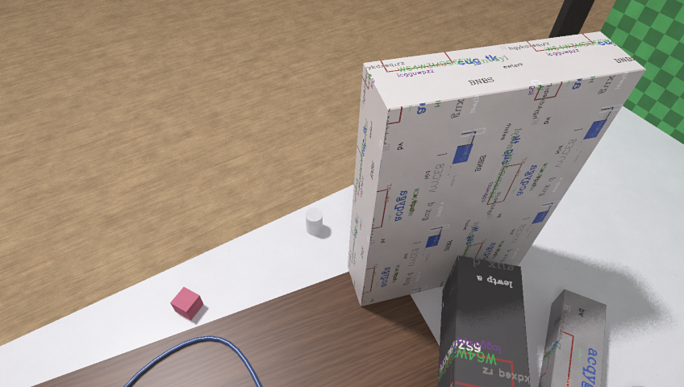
(1) Depth-wise, the box seen at <473, 153> or the point at <442, 309>: which comes first?
Solution: The box seen at <473, 153>.
(2) Depth-wise, the point at <191, 76> or the cap seen at <314, 221>: which comes first?
Solution: The cap seen at <314, 221>.
(3) Depth-wise, the point at <394, 63> or the cube seen at <187, 303>: which comes first?
Solution: The point at <394, 63>.
(4) Less than 19 cm between the lens and the point at <522, 222>? (yes/no)
Solution: No.
(5) Depth estimate for the point at <133, 383>, please. Measure in centimeters. Round it.
Solution: ~44 cm.
